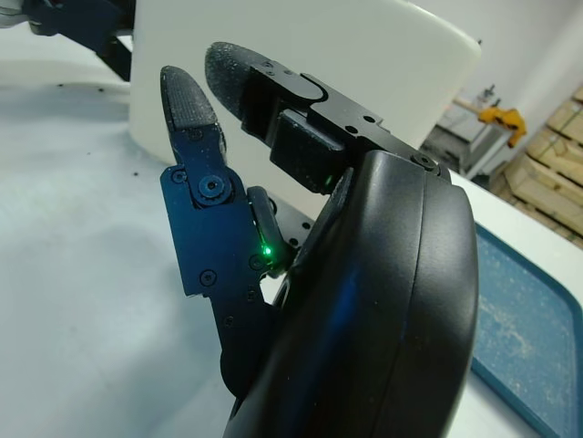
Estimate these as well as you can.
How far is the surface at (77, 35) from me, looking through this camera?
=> 22.3 centimeters
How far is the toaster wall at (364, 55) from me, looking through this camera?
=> 16.0 centimeters
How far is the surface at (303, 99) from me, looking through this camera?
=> 8.7 centimeters
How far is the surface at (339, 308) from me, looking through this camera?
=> 4.9 centimeters
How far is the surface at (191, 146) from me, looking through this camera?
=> 7.6 centimeters
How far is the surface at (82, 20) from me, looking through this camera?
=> 21.7 centimeters
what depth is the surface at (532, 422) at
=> 18.4 centimeters
